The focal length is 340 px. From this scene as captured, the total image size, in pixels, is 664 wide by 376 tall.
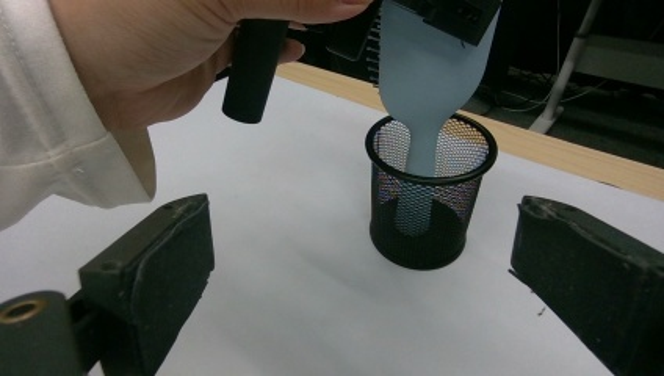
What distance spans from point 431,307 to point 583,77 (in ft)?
6.287

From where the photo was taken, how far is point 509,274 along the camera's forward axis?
268mm

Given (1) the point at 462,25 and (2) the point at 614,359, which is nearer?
(2) the point at 614,359

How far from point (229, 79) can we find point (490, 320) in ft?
0.774

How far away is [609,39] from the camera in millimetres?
1263

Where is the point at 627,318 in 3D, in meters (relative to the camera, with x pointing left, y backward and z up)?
(-0.054, -0.062, -0.024)

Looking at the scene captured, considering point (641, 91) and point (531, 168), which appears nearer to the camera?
point (531, 168)

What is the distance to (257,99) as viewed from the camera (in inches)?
7.60

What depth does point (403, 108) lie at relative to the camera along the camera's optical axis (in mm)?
219

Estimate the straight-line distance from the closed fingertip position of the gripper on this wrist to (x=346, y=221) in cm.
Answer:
20.9

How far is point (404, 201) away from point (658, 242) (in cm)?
22.9

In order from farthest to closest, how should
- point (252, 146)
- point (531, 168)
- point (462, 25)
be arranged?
point (252, 146)
point (531, 168)
point (462, 25)

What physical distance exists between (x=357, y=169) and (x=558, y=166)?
0.236m

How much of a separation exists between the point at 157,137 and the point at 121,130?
328mm

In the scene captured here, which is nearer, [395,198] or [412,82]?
[412,82]

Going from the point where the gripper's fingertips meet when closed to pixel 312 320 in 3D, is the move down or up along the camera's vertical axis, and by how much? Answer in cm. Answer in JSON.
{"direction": "down", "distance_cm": 9.1}

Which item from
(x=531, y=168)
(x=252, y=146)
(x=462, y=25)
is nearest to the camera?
(x=462, y=25)

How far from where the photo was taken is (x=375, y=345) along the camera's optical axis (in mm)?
233

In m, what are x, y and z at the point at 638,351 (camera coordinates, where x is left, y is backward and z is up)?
(-0.055, -0.060, -0.029)

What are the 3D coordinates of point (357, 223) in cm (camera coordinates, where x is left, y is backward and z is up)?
(-2.5, -31.8, -3.3)

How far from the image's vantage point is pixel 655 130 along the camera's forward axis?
1.448 meters

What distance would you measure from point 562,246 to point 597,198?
31.9cm

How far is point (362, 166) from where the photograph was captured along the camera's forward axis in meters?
0.378

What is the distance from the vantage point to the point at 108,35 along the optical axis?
0.119 meters

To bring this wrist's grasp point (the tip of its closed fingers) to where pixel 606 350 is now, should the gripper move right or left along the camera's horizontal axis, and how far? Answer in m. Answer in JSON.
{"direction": "right", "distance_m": 0.045}

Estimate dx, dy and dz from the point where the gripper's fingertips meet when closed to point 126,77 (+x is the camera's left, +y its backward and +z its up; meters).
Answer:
(0.089, -0.020, 0.050)

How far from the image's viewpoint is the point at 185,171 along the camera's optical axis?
390mm
